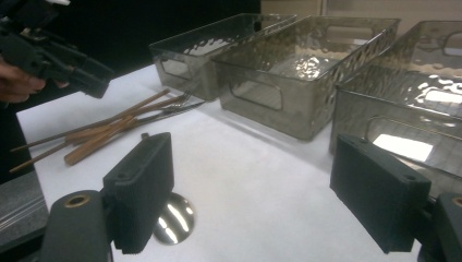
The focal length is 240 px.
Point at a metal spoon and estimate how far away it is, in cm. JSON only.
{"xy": [173, 226], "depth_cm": 20.5}
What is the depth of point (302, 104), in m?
0.247
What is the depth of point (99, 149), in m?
0.316
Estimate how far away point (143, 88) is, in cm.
46.4
